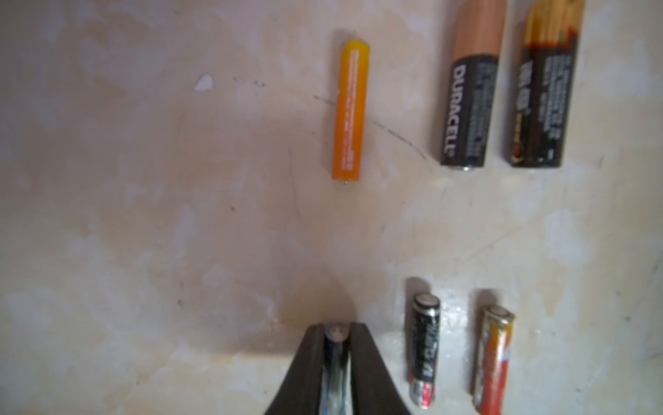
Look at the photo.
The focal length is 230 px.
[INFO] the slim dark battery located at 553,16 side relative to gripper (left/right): right
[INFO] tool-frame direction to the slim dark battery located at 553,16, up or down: up
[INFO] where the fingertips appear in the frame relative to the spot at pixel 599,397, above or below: above
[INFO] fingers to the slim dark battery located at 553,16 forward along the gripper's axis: 25 mm
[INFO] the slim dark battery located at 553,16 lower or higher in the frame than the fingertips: higher
